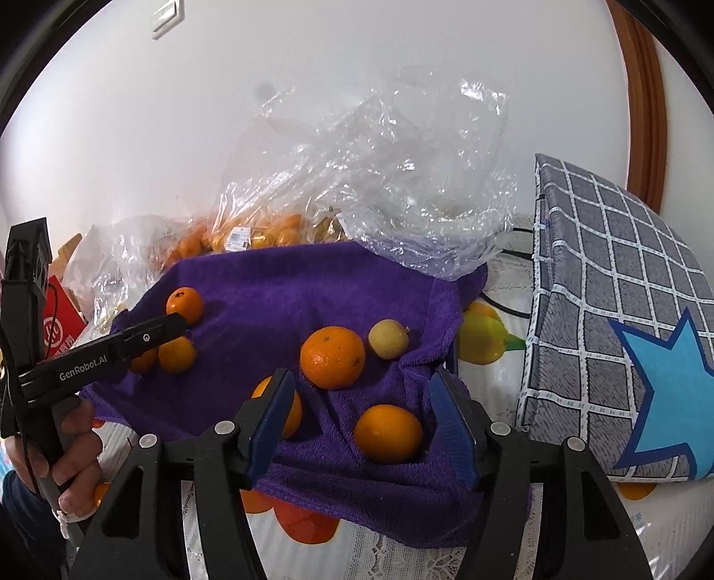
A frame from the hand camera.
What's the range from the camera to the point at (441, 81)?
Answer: around 15.4 cm
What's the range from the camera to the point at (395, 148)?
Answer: around 24.0 cm
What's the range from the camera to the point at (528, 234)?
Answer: around 26.7 cm
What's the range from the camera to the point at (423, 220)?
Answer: around 23.8 cm
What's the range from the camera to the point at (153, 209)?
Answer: around 48.2 cm
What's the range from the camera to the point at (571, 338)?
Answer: around 14.6 cm
